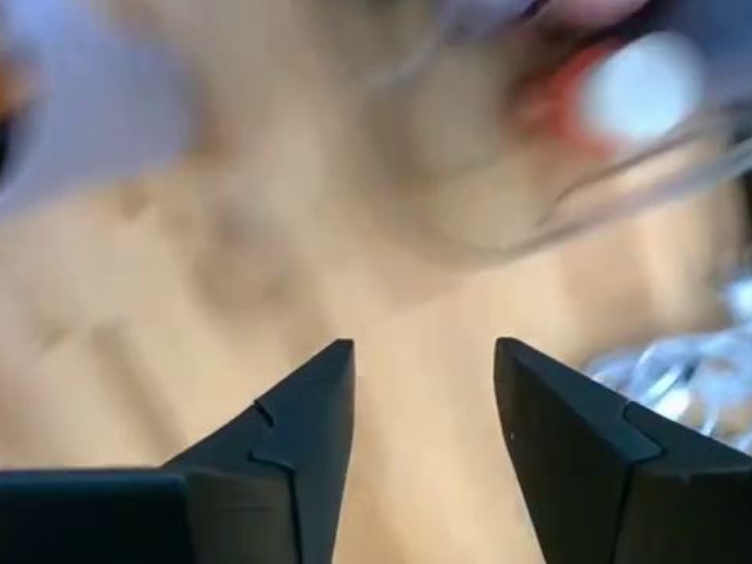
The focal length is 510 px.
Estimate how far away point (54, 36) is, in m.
0.227
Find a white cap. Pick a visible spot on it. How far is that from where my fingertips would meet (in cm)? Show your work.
Where the fingertips would meet: pixel (436, 366), depth: about 10.9 cm
White cap: pixel (643, 86), depth: about 14.1 cm
Ahead = object depth - fingertip depth = 14.1 - 10.9 = 3.2 cm
Right of the fingertips: about 6.1 cm
Down from the fingertips: about -7.2 cm
Total distance = sqrt(ahead^2 + right^2 + down^2) = sqrt(3.2^2 + 6.1^2 + (-7.2)^2) = 10.0 cm
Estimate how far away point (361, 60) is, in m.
0.234
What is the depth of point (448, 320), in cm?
26.8
